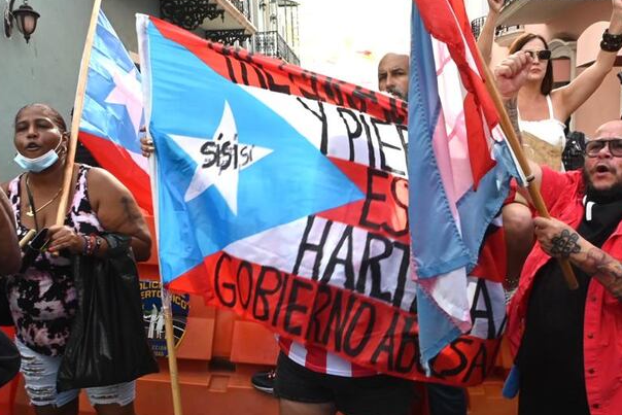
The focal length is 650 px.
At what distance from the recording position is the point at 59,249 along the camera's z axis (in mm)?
2883

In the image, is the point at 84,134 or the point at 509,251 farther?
the point at 84,134

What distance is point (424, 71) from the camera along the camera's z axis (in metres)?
2.15

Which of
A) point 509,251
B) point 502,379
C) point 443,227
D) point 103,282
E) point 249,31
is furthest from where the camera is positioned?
point 249,31

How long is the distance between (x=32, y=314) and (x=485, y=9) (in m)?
22.9

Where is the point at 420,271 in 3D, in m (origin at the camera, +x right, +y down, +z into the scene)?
(0.35, 0.20, 2.04)

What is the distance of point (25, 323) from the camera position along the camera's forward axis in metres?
3.04

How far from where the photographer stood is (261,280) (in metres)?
2.46

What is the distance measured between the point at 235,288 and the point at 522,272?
44.3 inches

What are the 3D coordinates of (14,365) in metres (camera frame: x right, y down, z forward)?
(-0.88, 0.47, 1.94)

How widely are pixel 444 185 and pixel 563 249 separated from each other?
43 centimetres

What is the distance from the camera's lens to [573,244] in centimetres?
201

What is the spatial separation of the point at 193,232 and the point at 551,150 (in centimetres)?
202

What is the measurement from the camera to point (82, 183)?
10.4ft

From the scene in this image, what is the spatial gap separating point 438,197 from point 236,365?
204 cm

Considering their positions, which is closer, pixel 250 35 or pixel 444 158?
pixel 444 158

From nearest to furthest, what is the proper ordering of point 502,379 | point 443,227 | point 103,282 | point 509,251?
point 443,227 → point 509,251 → point 103,282 → point 502,379

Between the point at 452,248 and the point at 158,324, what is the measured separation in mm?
2157

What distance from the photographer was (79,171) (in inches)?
126

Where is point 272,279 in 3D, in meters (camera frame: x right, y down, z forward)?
(-0.14, 0.27, 2.42)

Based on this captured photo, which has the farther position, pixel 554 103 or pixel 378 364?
pixel 554 103

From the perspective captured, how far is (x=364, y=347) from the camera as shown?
2309 millimetres

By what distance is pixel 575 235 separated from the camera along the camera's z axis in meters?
2.02
